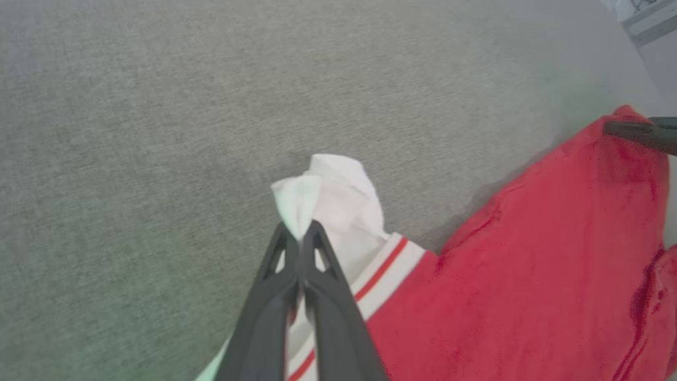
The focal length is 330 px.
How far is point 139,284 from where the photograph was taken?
0.437ft

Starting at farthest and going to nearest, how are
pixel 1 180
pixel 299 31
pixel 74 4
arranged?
pixel 299 31
pixel 74 4
pixel 1 180

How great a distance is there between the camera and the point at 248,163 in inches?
6.75

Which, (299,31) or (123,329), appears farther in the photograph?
(299,31)

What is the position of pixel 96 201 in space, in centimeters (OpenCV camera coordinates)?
(-11.0, 0.5, 13.4)

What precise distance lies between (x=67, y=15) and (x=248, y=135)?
0.118 metres

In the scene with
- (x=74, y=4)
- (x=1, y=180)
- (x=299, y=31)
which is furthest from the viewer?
(x=299, y=31)

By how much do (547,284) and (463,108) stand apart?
5.49 inches

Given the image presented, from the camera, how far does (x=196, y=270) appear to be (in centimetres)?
14.4

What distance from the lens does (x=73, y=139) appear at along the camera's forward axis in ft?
0.450

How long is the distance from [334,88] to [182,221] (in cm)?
12.9

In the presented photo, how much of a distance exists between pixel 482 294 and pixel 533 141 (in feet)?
0.508

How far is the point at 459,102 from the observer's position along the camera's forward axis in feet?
0.871

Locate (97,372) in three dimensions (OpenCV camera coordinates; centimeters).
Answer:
(-9.5, 7.2, 11.8)

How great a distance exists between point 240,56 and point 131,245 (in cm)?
12.6

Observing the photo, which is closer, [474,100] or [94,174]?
[94,174]

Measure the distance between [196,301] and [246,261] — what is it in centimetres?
2.8

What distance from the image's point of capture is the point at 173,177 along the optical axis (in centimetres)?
15.2

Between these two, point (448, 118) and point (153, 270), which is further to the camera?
point (448, 118)

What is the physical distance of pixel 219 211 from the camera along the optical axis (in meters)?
0.157

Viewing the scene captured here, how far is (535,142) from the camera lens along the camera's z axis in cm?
29.1

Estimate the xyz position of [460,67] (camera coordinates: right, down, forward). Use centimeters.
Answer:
(9.8, -10.1, 27.1)

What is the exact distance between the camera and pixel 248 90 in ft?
0.610
